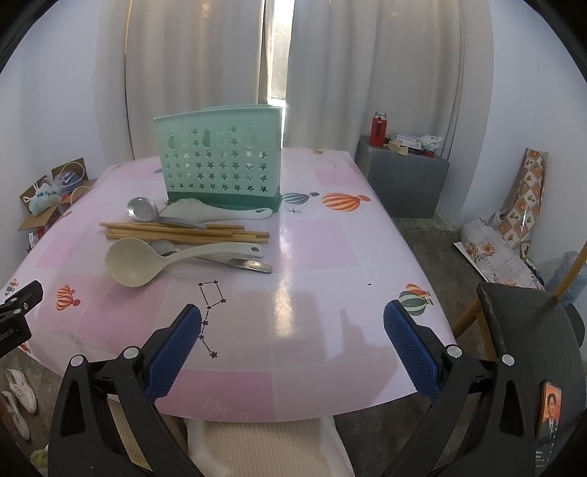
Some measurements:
1. Tell me if the metal utensil at pixel <241, 264> is nearer to the camera than 50 cm.
yes
2. Which is the more distant of the white rice paddle at pixel <212, 212> and the beige ladle at pixel <135, 262>?
My answer is the white rice paddle.
3. What's the straight distance from the pink table at pixel <312, 293> over to the grey block at pixel <403, 176>?
111.1 cm or so.
4. The pink table at pixel <312, 293> — depth?
Roughly 20.2 cm.
5. What is the depth value of the metal spoon at pixel <141, 210>?
Looks like 28.5 cm.
